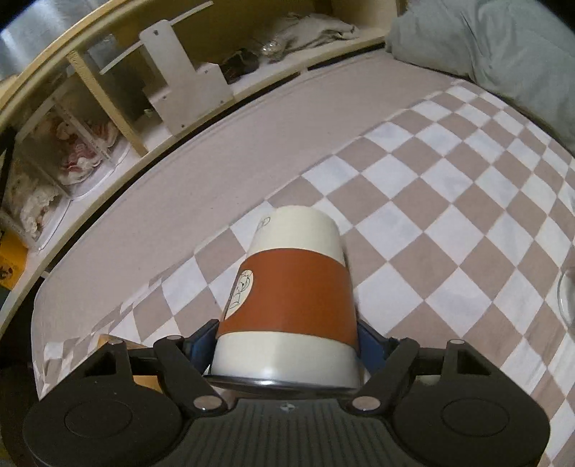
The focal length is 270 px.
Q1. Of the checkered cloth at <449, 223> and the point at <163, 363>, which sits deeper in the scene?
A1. the checkered cloth at <449, 223>

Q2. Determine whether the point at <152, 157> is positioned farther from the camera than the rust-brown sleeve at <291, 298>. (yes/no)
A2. yes

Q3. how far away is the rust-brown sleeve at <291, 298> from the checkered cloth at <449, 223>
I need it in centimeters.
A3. 14.7 cm

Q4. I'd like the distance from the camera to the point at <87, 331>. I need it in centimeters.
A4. 27.6 cm

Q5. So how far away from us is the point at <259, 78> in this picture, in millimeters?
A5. 444 mm

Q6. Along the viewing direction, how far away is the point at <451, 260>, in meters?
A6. 0.168 m

